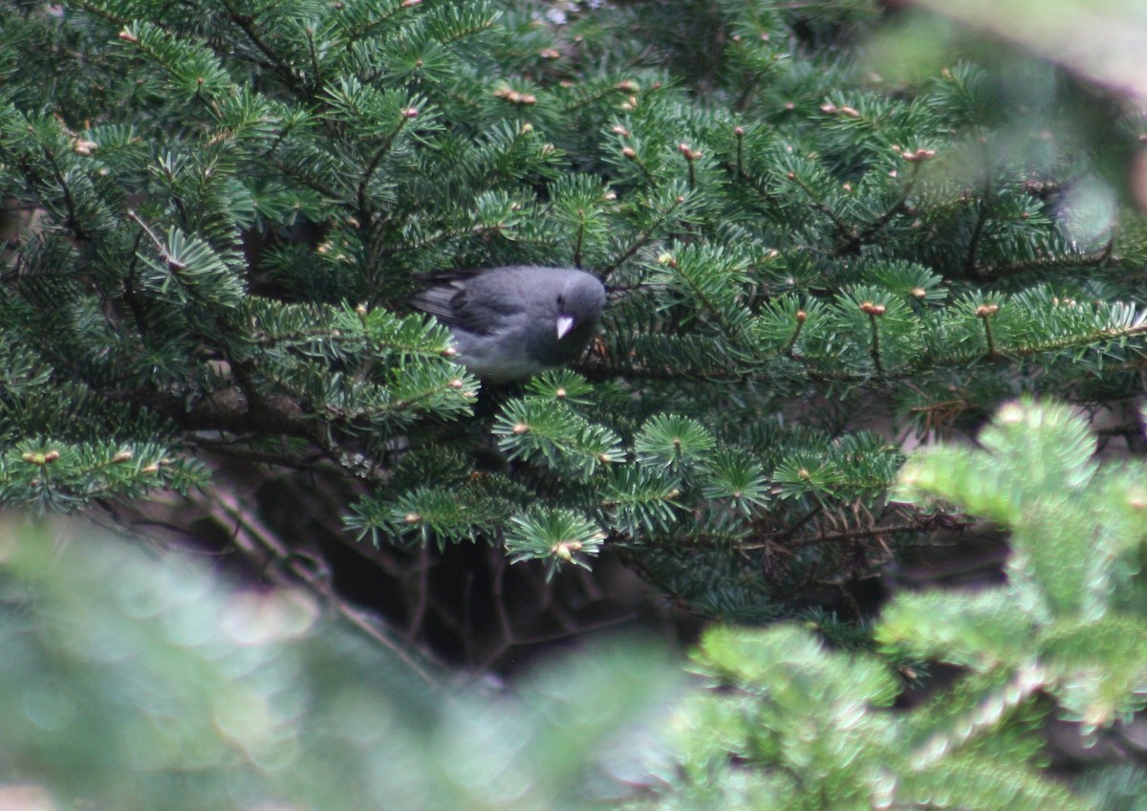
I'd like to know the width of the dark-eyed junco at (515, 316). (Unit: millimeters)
Around 62 mm
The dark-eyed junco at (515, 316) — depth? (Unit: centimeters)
Around 75.8 cm
